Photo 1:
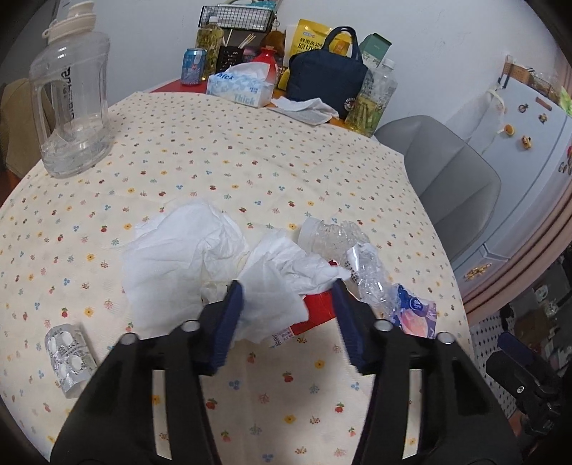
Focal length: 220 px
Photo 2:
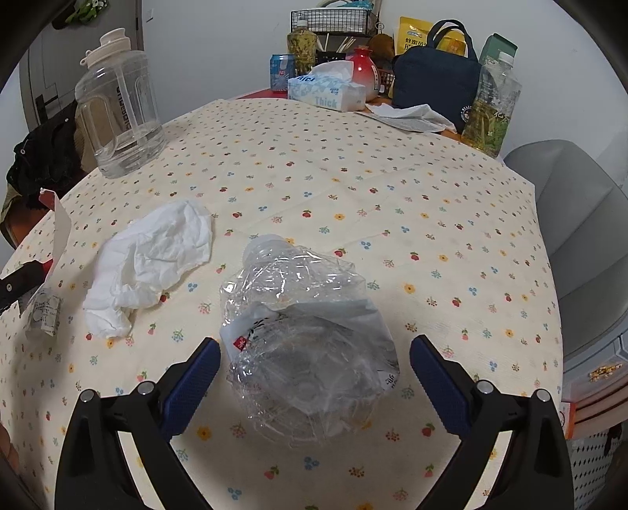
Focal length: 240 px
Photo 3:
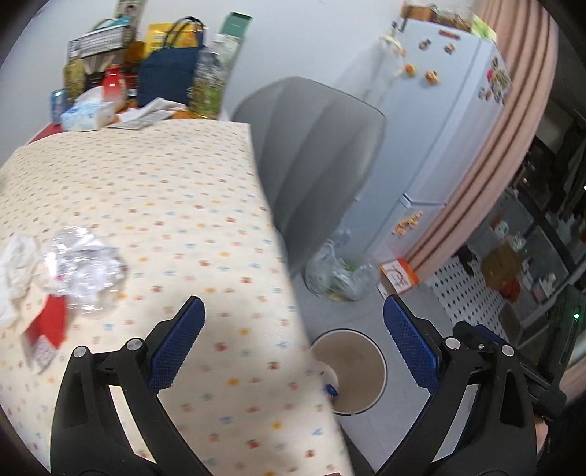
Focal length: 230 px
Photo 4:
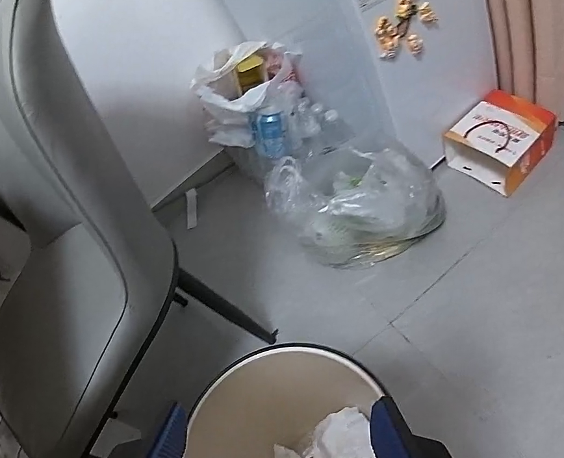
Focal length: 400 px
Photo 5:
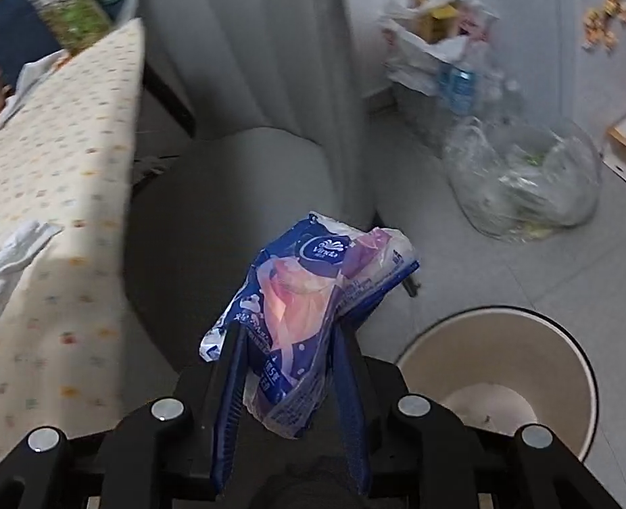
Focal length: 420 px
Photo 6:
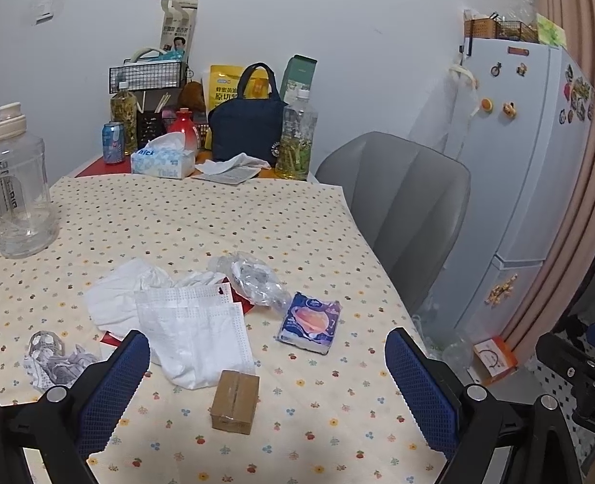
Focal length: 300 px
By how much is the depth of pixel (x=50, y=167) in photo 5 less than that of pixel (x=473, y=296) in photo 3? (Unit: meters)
1.209m
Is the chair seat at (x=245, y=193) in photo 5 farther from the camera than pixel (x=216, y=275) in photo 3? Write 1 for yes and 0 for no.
1
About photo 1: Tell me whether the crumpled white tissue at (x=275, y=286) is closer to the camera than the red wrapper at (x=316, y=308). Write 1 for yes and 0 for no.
1
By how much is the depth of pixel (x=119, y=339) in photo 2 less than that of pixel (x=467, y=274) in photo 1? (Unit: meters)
0.713m
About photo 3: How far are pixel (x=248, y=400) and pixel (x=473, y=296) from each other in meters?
2.231m
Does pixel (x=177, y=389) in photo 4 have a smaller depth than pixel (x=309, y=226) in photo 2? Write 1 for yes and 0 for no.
0
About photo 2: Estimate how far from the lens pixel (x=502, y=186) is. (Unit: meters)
0.267m
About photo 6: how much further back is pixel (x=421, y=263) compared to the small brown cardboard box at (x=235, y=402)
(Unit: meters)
0.479m
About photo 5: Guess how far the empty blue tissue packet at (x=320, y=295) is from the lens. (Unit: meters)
0.124m
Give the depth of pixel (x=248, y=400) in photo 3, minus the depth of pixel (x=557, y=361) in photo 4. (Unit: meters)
-0.475m
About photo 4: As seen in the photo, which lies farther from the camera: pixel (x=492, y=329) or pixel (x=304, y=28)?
Pixel (x=304, y=28)
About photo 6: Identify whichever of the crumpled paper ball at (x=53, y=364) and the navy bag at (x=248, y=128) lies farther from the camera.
The navy bag
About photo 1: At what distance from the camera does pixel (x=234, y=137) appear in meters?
0.317m
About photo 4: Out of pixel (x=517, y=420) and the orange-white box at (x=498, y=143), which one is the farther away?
The orange-white box at (x=498, y=143)
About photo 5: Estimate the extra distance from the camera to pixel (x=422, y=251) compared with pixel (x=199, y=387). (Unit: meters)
0.909m
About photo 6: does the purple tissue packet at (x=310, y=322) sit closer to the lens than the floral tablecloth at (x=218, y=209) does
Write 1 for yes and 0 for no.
1
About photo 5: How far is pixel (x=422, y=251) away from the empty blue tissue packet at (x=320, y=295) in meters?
0.914m
